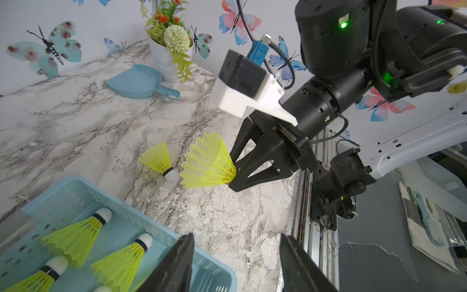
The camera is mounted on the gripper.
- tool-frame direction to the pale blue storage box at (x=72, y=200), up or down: down
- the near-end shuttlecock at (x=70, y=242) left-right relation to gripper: left
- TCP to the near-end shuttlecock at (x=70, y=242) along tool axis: 0.089 m
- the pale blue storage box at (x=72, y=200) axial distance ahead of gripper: 0.133 m
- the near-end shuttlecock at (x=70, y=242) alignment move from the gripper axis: 0.235 m to the left, then 0.128 m down
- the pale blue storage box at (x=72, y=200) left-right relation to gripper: left
